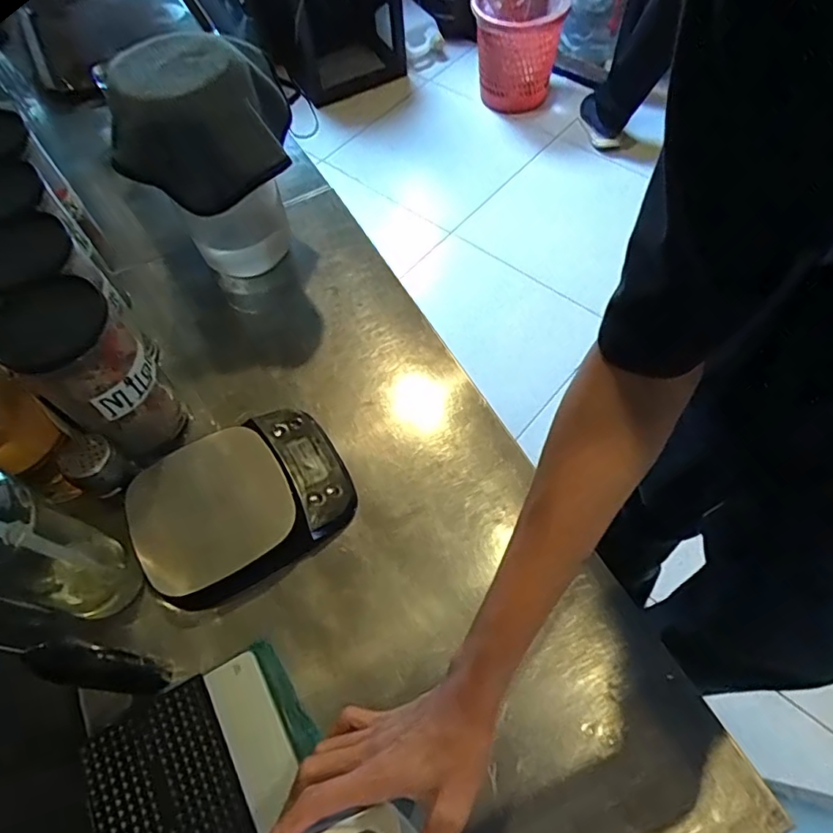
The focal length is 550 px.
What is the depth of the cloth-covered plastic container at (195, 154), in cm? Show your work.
Endpoints: (220, 34), (220, 274)
True size ≈ 26.6 cm
Size in the image = 274 - 34 = 240 px
Depth = focal length · true size / size in the image = 550 · 26.6 / 240 = 61.0 cm
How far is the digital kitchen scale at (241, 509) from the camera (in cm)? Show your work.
Endpoints: (138, 563), (340, 455)
True size ≈ 22.4 cm
Size in the image = √((340 - 138)² + (563 - 455)²) = 229 px
Depth = focal length · true size / size in the image = 550 · 22.4 / 229 = 53.8 cm
